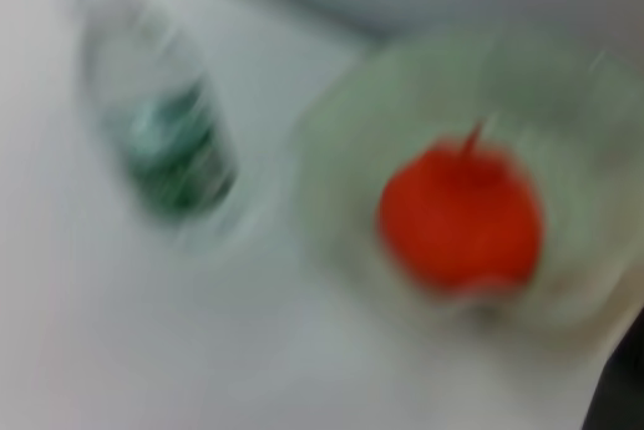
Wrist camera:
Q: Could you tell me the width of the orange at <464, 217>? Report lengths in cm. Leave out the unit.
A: 8
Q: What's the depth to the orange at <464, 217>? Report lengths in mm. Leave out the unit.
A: 369
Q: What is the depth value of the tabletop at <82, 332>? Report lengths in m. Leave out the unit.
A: 0.40
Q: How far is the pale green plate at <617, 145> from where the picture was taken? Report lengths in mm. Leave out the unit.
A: 435
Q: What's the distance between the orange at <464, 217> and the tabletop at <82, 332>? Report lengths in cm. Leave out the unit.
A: 21
